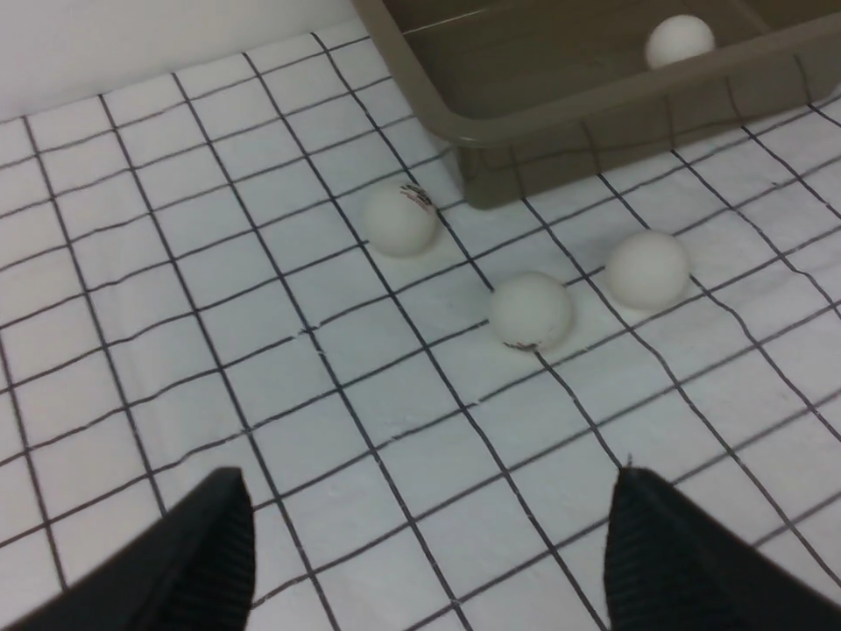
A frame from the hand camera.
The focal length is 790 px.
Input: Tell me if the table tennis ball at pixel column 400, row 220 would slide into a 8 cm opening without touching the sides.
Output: yep
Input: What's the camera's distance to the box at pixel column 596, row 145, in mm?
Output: 428 mm from the camera.
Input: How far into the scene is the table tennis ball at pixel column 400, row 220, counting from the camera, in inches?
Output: About 16.2 in from the camera.
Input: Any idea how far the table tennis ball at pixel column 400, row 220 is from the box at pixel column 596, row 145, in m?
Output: About 0.115 m.
